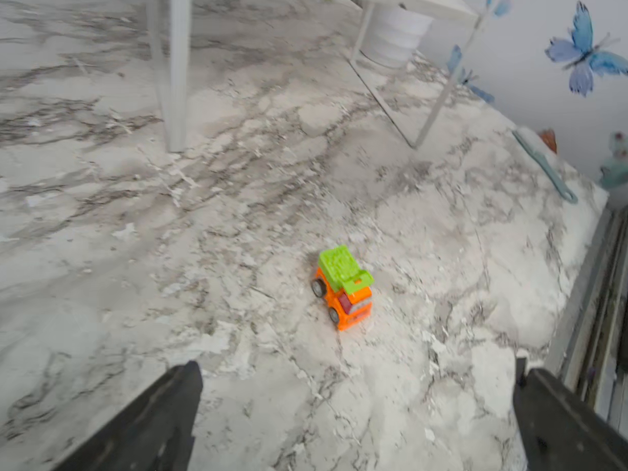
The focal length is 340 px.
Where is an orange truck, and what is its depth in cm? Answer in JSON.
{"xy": [341, 283], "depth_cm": 23.1}
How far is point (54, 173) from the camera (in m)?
0.250
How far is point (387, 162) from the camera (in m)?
0.415
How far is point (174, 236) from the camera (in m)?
0.251
